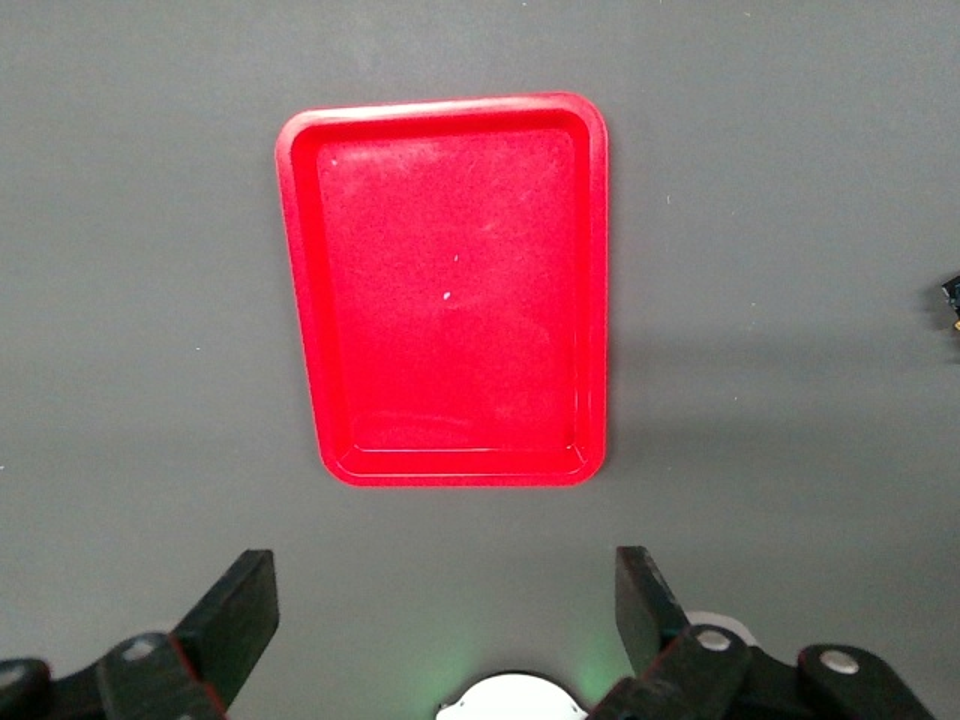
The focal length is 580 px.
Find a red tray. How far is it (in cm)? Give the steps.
Pixel: (447, 221)
Edge pixels: (441, 102), (441, 485)
Apparent span = 485 - 102 = 383 px
True span ~ 33.5 cm
Distance from the camera = focal length * true span / apparent span = 580 * 33.5 / 383 = 50.7 cm
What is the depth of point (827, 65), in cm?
43.8
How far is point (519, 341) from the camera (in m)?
0.525
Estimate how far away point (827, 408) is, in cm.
52.1
